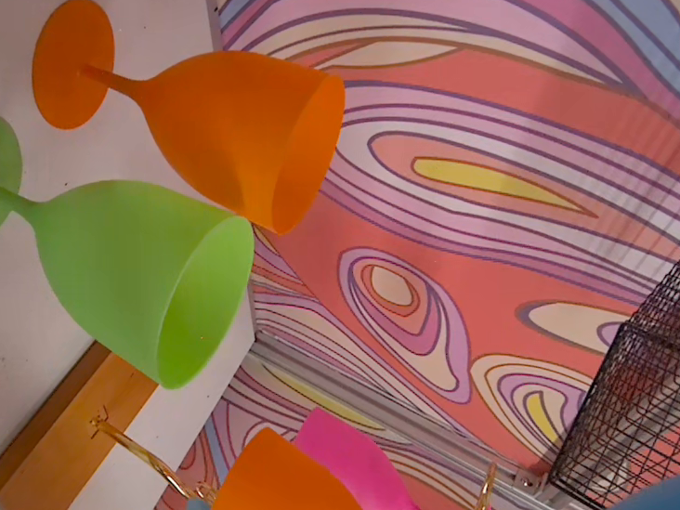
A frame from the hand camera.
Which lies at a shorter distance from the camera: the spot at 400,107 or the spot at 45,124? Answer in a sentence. That would be the spot at 45,124.
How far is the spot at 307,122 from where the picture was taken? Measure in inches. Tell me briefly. Somewhere near 14.6 inches.
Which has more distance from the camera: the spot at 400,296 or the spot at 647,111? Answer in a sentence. The more distant is the spot at 400,296.
